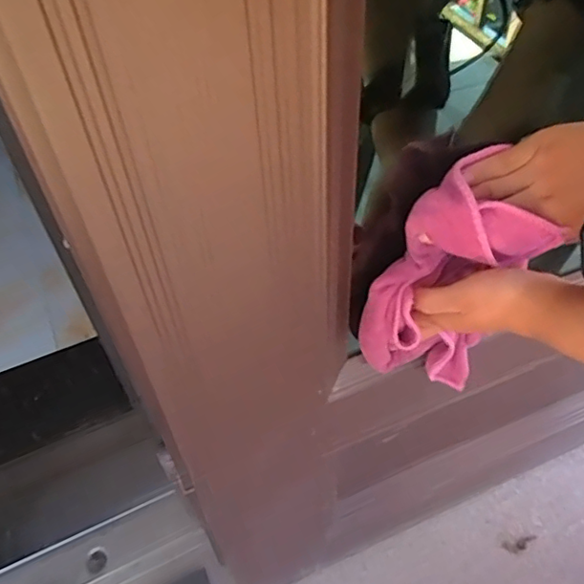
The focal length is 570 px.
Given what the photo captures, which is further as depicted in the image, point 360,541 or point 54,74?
point 360,541

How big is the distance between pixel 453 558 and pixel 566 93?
724mm

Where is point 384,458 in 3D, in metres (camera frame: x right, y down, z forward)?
(0.125, 0.223, 0.764)

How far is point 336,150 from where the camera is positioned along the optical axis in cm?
29.8

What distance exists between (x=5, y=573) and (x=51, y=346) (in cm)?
47.0

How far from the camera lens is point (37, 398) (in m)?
1.071

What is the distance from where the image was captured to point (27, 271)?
4.223ft

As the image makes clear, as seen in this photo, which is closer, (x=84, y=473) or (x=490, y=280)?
(x=490, y=280)

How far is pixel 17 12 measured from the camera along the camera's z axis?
331mm

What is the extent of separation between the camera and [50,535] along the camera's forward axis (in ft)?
2.827

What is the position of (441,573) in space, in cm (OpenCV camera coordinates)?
(22.4, 42.1, 85.3)

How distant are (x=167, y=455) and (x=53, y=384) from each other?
58.4 cm

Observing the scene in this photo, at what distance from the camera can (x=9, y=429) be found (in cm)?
101.3

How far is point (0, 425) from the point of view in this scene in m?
1.019

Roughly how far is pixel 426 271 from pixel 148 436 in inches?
29.68

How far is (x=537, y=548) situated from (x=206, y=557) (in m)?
0.505

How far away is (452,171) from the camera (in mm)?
351

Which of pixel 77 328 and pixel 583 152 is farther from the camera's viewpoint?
pixel 77 328

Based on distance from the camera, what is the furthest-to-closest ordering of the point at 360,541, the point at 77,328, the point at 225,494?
the point at 77,328
the point at 360,541
the point at 225,494

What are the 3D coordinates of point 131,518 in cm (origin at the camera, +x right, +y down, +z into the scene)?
(-24.6, 34.8, 88.3)

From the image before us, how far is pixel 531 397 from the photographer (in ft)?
2.654

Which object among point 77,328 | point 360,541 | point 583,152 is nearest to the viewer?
point 583,152

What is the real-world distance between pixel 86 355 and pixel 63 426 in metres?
0.171
